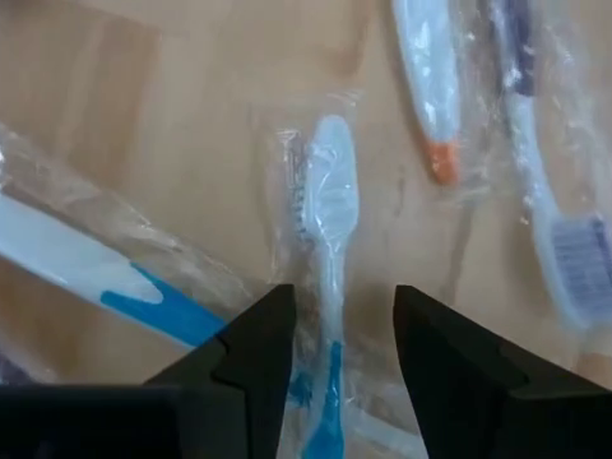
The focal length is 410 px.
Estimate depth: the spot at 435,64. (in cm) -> 11 cm or so.
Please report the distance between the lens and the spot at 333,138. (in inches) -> Roughly 4 in from the viewpoint.
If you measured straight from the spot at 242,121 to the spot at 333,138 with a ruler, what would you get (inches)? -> ~1 in
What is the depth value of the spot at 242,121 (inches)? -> Roughly 4 in.
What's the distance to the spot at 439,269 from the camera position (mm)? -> 114 mm from the camera.
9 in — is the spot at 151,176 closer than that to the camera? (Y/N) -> Y
